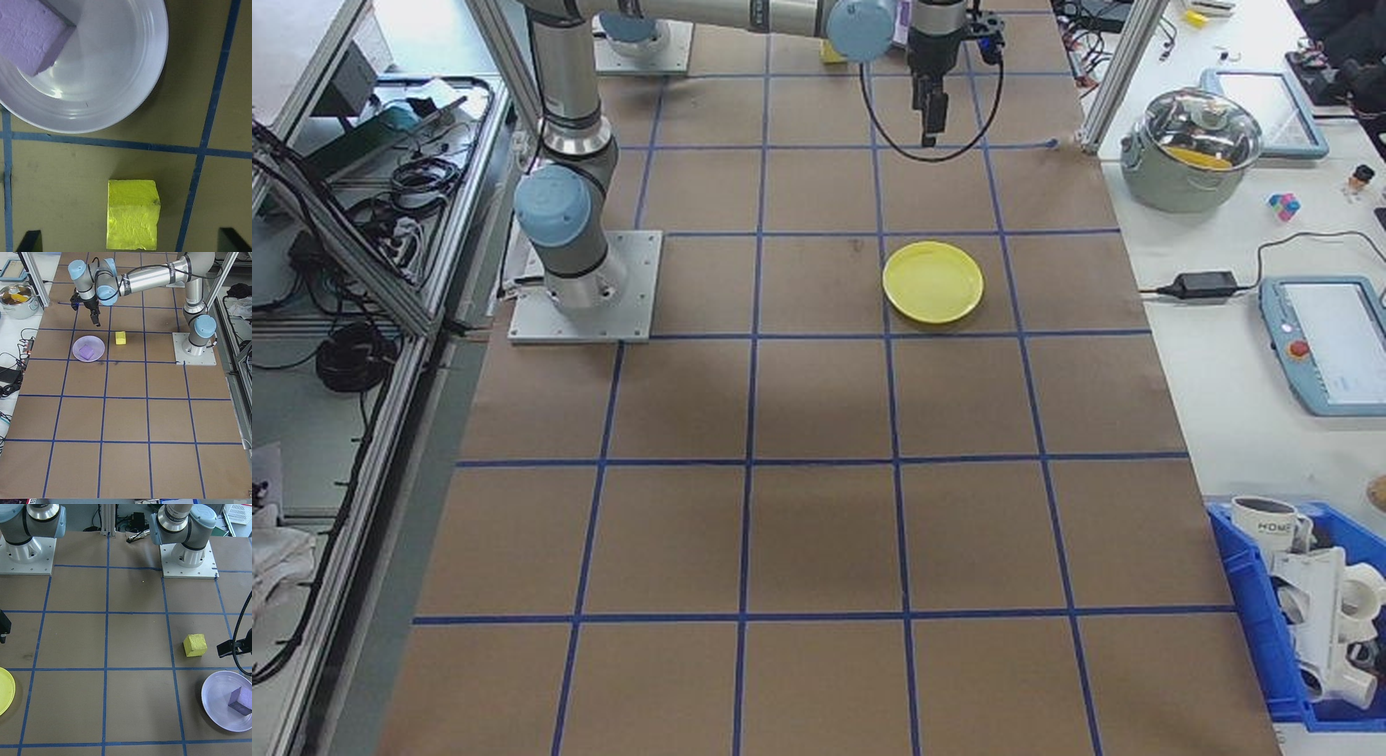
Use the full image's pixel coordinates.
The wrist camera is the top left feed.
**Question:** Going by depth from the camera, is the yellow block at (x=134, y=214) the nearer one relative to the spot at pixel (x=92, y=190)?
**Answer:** Yes.

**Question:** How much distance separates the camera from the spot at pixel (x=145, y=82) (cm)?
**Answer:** 31.2 cm from the camera.

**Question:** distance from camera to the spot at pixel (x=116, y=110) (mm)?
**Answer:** Roughly 322 mm.

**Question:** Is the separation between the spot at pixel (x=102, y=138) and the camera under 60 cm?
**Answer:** Yes.

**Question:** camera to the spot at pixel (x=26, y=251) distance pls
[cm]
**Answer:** Somewhere near 11.9 cm.

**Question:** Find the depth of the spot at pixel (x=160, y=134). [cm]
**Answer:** That's 35.3 cm.

